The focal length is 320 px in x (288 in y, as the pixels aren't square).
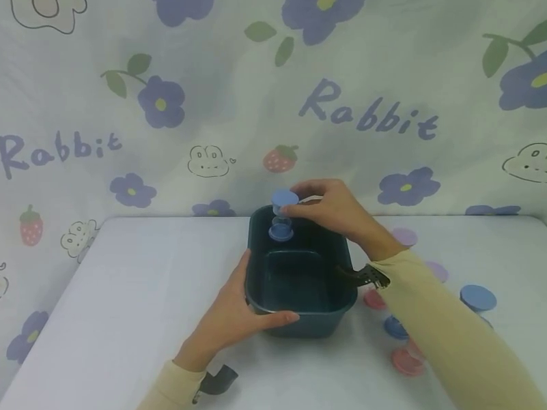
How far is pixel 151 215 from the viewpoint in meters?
0.813

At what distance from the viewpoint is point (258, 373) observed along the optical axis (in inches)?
19.58

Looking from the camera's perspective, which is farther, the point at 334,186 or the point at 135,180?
the point at 135,180

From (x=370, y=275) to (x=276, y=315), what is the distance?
0.448 feet

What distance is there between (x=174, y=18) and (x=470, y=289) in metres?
0.630

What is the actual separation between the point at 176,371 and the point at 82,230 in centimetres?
46.3

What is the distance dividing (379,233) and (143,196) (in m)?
0.564

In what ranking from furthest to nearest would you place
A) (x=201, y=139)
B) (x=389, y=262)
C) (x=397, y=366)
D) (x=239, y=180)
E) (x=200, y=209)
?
(x=200, y=209) → (x=239, y=180) → (x=201, y=139) → (x=397, y=366) → (x=389, y=262)

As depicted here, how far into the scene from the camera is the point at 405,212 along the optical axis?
0.791 m

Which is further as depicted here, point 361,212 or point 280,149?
point 280,149

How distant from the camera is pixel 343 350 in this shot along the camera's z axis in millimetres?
538

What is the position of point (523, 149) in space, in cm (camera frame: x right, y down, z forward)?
(44.5, -11.2, 64.9)

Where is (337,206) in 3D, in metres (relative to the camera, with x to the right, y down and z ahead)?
(0.086, 0.002, 0.452)

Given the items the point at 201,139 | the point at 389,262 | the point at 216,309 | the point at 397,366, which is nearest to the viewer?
the point at 389,262

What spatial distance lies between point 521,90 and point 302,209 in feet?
1.351

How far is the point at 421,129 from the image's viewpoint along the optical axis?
2.047 feet

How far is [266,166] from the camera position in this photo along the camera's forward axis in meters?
0.693

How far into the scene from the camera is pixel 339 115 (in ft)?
1.962

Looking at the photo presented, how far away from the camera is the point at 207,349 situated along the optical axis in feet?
1.367

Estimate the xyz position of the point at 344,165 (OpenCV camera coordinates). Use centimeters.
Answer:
(14.3, -9.0, 68.5)

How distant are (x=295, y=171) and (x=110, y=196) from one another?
453mm

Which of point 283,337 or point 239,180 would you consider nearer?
point 283,337

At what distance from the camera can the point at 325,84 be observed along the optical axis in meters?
0.563
